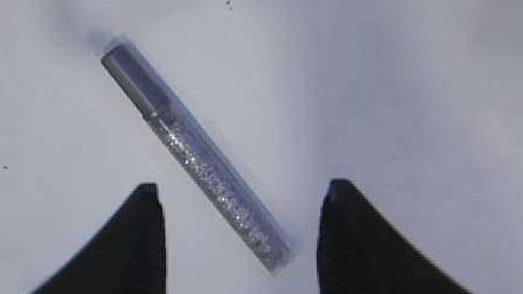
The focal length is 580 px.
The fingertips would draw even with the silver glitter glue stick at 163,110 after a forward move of 11.9 centimeters.
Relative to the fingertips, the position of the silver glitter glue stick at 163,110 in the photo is higher.
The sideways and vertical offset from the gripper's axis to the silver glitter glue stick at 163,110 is 3.1 centimeters left and 4.2 centimeters down.
